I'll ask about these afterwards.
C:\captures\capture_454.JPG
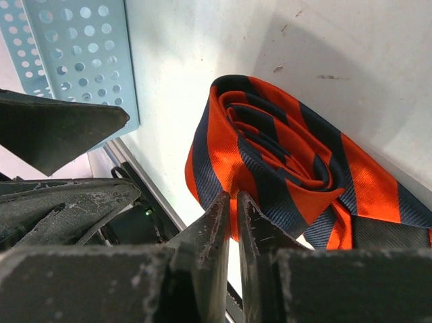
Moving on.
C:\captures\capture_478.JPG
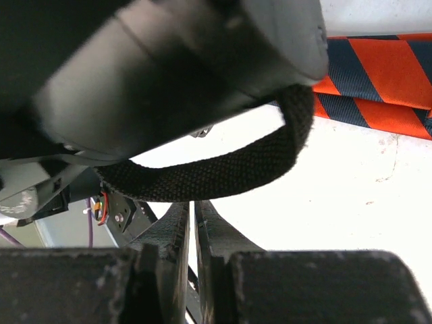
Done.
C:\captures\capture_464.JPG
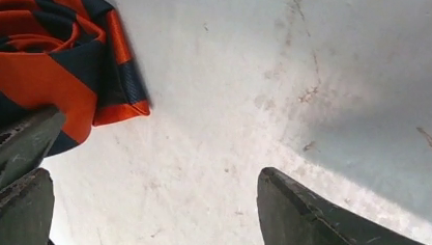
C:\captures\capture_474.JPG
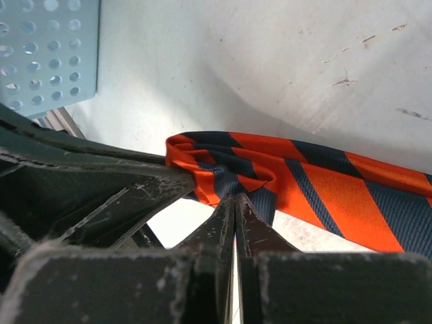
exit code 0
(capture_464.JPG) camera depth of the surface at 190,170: 8.0 in
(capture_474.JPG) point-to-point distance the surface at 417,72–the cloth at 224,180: 3.9 in
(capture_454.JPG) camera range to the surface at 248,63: 7.0 in
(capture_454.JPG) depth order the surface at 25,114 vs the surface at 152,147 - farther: The surface at 152,147
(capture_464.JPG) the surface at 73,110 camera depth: 7.5 in
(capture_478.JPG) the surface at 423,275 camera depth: 7.6 in
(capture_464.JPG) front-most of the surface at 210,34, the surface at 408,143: The surface at 408,143
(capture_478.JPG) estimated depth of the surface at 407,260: 7.7 in
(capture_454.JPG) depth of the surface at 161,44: 9.9 in
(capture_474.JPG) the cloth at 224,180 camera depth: 6.2 in
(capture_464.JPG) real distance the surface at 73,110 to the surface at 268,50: 3.6 in
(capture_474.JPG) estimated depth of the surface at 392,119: 4.7 in
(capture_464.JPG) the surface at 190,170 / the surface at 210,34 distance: 2.6 in
